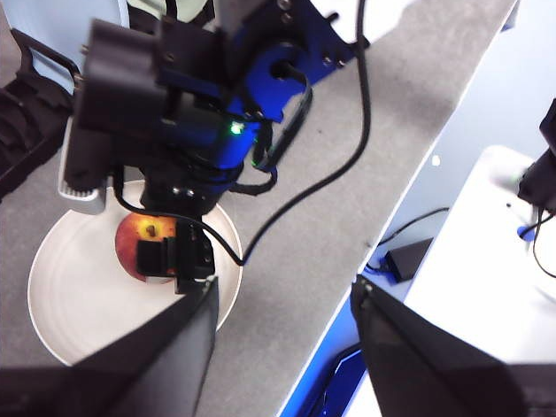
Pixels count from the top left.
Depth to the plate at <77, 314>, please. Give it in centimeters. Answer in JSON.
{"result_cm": 39.6}
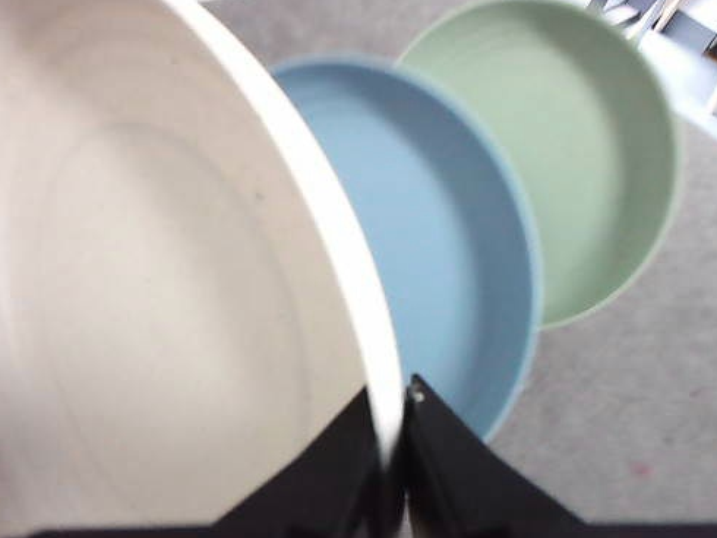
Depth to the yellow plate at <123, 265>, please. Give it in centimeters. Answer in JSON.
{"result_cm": 18.7}
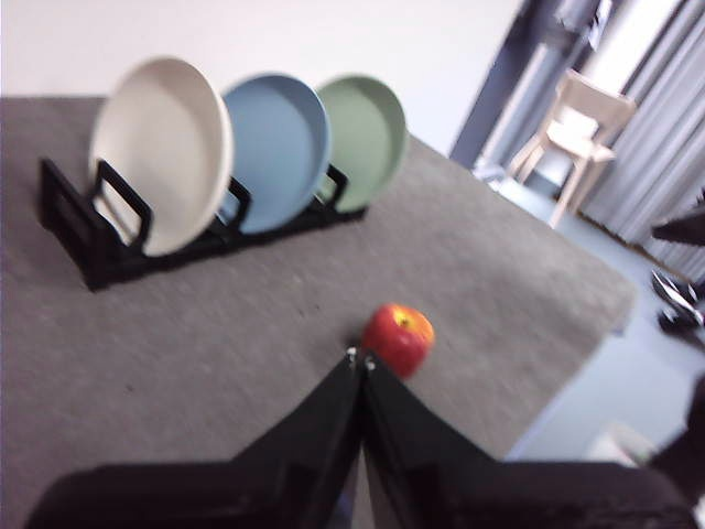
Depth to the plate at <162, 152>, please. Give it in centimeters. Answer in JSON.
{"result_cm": 54.4}
